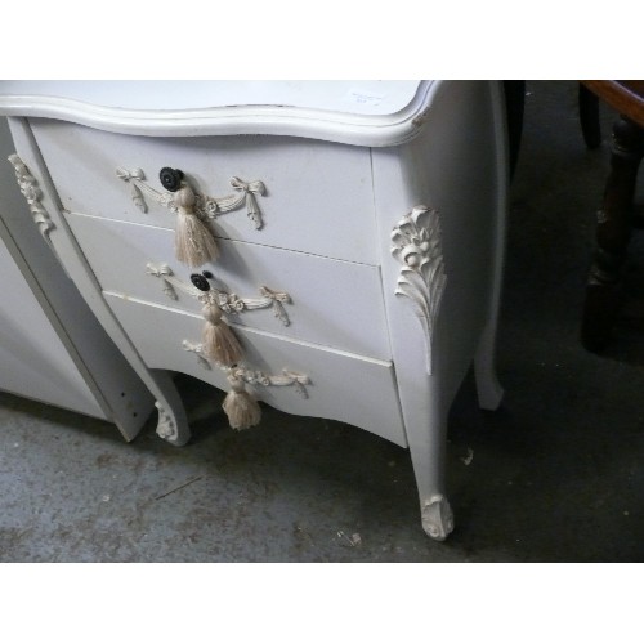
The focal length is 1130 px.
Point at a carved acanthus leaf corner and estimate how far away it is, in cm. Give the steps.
Location: (421, 267)
Edges: (416, 206), (430, 374)
Apparent size = sqrt((430 - 416)^2 + (374 - 206)^2) = 169 px
True size: about 20.3 cm
Depth = focal length * true size / apparent size = 1130 * 20.3 / 169 = 135.7 cm
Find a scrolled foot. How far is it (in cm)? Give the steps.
Location: (437, 518)
Edges: (435, 495), (439, 540)
Apparent size = sqrt((439 - 435)^2 + (540 - 495)^2) = 45 px
True size: about 7.3 cm
Depth = focal length * true size / apparent size = 1130 * 7.3 / 45 = 183.3 cm
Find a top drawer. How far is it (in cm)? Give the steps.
Location: (282, 165)
Edges: (43, 155), (372, 209)
Apparent size = sqrt((372 - 43)^2 + (209 - 155)^2) = 333 px
True size: about 41.1 cm
Depth = focal length * true size / apparent size = 1130 * 41.1 / 333 = 139.5 cm
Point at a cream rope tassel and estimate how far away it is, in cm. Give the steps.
Location: (188, 223)
Edges: (170, 168), (201, 264)
Apparent size = sqrt((201 - 170)^2 + (264 - 168)^2) = 101 px
True size: about 13.0 cm
Depth = focal length * true size / apparent size = 1130 * 13.0 / 101 = 145.4 cm
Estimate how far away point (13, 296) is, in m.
1.86
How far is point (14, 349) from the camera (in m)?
2.01
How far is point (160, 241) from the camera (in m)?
1.54
